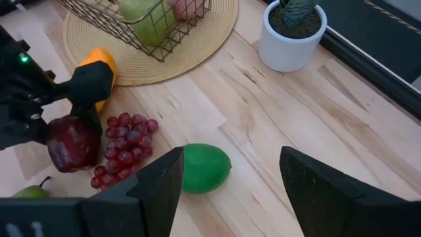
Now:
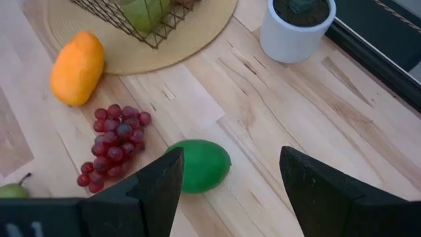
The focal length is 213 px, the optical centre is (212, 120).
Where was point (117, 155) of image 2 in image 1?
[127, 159]
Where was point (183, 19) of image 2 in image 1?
[187, 34]
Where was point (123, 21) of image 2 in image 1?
[132, 38]
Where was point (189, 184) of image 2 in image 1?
[191, 185]
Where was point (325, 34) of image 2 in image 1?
[320, 44]
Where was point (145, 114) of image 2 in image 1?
[153, 121]
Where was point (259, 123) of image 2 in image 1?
[258, 128]
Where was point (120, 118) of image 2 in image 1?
[130, 125]
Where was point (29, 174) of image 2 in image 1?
[49, 177]
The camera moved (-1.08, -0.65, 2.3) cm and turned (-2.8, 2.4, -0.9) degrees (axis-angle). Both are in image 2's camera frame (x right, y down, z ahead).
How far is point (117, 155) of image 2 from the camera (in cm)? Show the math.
In image 1: (127, 159)
Lens distortion: small
With the camera's turn undone = (127, 159) rotated by (2.8, -2.4, 0.9) degrees = (117, 148)
Disparity in y = 148 - 155 = -7 px, too small to triangulate
Depth: about 26.0 cm
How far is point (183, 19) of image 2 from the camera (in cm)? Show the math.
In image 1: (187, 34)
Lens distortion: small
With the camera's turn undone = (187, 34) rotated by (2.8, -2.4, 0.9) degrees = (179, 21)
Disparity in x = 179 - 183 = -4 px, too small to triangulate
Depth: about 38.7 cm
